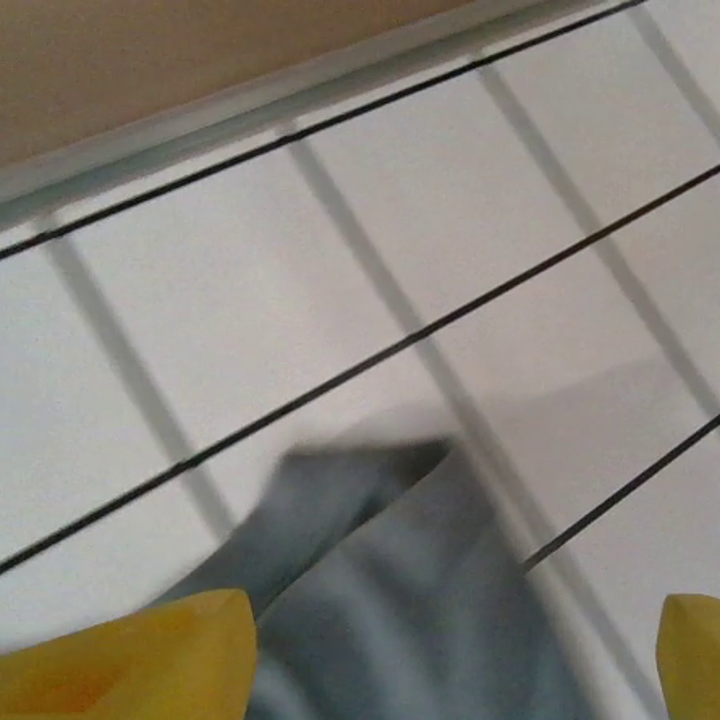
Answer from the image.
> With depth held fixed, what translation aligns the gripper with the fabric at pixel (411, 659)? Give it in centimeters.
left: 1.5; down: 11.6
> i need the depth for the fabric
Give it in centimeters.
22.9
